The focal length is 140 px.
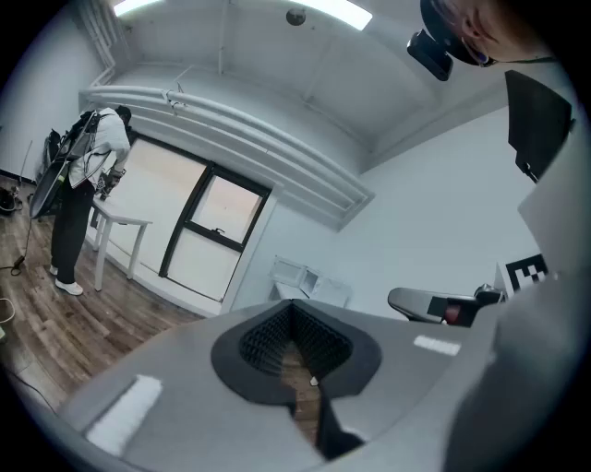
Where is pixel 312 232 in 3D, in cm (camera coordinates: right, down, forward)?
(22.6, -1.8, 176.3)

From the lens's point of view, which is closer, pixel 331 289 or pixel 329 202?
pixel 331 289

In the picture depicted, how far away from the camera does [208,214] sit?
1649 mm

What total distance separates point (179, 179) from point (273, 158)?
1.339 meters

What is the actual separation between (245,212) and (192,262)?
94.8 centimetres

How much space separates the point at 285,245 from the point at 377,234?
3.280ft

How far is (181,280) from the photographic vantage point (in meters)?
1.461

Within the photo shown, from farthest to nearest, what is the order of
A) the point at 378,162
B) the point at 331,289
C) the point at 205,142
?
the point at 378,162, the point at 205,142, the point at 331,289

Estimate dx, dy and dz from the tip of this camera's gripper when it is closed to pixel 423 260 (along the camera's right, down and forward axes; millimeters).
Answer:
(807, 114, 581)

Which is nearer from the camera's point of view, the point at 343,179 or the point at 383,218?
the point at 383,218

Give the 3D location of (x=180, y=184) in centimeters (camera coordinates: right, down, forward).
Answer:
(-155.2, -67.2, 152.0)

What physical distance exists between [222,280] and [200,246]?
1.682ft

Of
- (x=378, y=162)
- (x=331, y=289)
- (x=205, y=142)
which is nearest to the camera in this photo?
(x=331, y=289)

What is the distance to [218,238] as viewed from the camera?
162.4 cm

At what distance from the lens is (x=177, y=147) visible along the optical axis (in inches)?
57.14

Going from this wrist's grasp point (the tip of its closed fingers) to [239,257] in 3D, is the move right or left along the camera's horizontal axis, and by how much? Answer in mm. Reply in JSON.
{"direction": "left", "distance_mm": 708}

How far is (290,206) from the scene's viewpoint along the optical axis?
1699 millimetres

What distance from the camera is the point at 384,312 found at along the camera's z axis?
2.564 feet

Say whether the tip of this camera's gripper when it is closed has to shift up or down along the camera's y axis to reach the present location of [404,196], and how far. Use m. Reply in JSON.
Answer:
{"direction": "up", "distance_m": 0.386}

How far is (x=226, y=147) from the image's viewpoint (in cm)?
144.9

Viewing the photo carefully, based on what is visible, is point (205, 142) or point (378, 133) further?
point (378, 133)

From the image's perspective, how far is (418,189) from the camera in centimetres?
90.2

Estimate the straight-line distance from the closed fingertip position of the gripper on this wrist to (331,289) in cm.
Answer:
113.9

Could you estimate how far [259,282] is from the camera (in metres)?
1.538

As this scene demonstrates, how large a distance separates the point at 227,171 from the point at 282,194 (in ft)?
2.809

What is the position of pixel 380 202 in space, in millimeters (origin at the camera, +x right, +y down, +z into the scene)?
(899, -334, 1304)

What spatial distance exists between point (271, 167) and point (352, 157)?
1238 millimetres
